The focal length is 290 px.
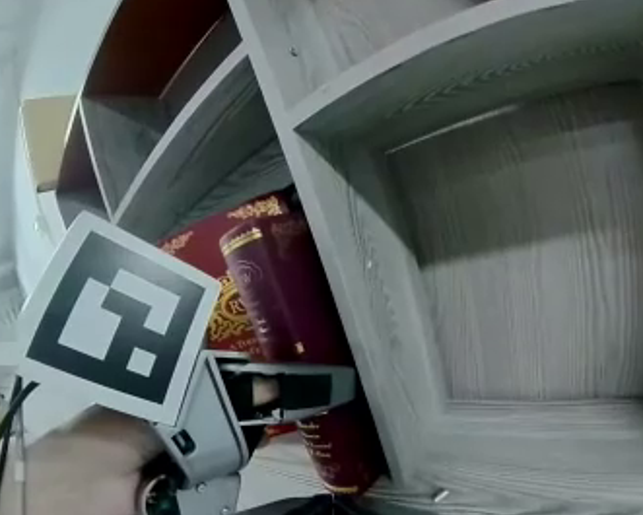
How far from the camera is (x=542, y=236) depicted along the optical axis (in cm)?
21.5

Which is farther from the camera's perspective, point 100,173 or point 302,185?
point 100,173

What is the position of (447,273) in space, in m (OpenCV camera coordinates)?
(0.118, 0.011, 0.266)

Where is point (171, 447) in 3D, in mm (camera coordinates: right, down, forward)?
(-58, 66, 87)

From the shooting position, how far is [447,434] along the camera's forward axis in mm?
217

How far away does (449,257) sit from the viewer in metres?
0.26

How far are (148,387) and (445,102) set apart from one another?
0.23 meters

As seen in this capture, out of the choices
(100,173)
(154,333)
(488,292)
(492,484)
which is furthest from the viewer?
(100,173)

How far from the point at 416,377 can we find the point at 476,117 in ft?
0.74

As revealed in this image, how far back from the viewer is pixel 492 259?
0.24 m

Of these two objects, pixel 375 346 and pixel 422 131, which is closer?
pixel 375 346

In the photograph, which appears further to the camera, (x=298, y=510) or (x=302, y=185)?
(x=302, y=185)

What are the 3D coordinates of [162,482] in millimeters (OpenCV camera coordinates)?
(-76, 95, 97)

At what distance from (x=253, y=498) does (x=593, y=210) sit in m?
0.40

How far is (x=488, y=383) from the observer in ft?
0.82

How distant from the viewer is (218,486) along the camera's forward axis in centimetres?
10.9

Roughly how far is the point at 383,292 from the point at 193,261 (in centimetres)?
21.6

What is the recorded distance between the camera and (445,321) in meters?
0.27

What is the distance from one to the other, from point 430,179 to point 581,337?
0.20 m

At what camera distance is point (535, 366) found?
0.22m

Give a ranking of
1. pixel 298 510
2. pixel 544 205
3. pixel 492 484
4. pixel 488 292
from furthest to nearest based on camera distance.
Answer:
1. pixel 488 292
2. pixel 544 205
3. pixel 492 484
4. pixel 298 510

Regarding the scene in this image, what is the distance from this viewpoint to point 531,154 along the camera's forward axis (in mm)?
213
